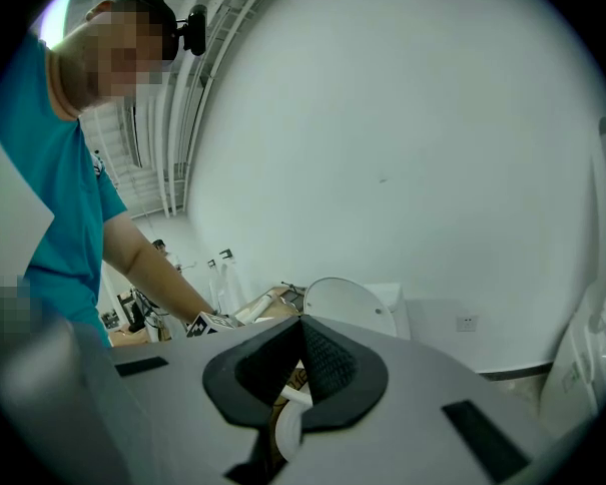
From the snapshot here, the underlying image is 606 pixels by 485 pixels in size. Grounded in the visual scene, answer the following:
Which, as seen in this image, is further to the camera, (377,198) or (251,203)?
(251,203)

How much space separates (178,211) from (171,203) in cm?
60.2

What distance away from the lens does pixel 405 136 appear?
35.7 centimetres

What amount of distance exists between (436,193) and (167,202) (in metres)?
3.827

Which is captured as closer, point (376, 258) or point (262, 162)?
point (376, 258)

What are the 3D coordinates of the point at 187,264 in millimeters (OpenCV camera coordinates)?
(-2587, 487, 2901)

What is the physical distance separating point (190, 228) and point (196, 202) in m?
1.372

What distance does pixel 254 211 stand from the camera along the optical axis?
3.368 feet

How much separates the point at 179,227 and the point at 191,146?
2299 mm

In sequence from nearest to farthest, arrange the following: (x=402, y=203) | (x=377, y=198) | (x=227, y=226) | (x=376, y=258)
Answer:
1. (x=402, y=203)
2. (x=377, y=198)
3. (x=376, y=258)
4. (x=227, y=226)

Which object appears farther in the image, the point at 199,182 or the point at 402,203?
the point at 199,182

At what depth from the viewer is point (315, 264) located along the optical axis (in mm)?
798

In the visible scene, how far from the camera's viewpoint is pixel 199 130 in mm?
1329

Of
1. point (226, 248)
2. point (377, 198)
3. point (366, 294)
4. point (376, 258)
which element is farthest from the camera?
point (226, 248)

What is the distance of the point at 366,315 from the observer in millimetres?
398

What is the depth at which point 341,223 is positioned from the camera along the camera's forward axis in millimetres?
619

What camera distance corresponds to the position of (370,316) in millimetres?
389

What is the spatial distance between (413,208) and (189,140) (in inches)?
94.55

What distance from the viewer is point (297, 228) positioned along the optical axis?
79.9cm

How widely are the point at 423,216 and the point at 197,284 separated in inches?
150.99

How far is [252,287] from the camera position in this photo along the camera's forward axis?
1.522 meters

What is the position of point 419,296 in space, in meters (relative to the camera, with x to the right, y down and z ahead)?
(0.446, 0.205, 0.482)

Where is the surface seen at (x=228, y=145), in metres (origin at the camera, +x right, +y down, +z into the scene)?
(-0.583, -0.765, 1.005)
